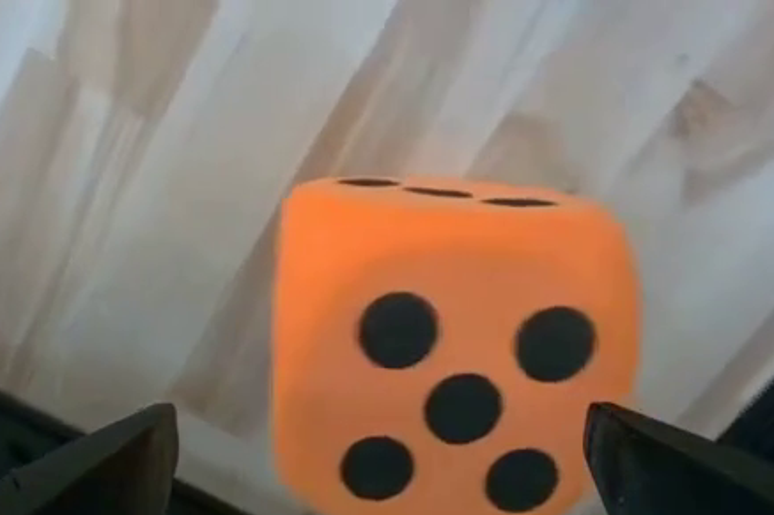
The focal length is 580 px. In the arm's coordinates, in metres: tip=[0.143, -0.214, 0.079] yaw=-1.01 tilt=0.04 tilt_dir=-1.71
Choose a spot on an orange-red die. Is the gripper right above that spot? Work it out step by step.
Orange-red die: pixel (456, 298)
Spot straight below the gripper: (380, 396)
Error right in the image ≈ 0.014 m
Error up in the image ≈ 0.021 m
Image right, in the arm's axes = (cos(yaw), sin(yaw)) = (cos(-1.01), sin(-1.01)) = (0.532, -0.847)
Image up, in the arm's axes = (-sin(yaw), cos(yaw)) = (0.847, 0.532)
Move = error right · image right + error up · image up = 0.014 · (0.532, -0.847) + 0.021 · (0.847, 0.532) = (0.025, -0.001) m
New position = tip + move = (0.143, -0.214) + (0.025, -0.001) = (0.168, -0.215) m
Distance to move = √(0.025² + (-0.001)²) = 0.025 m
Lined up (within 0.02 m)? 0.025 ≥ 0.02, so no
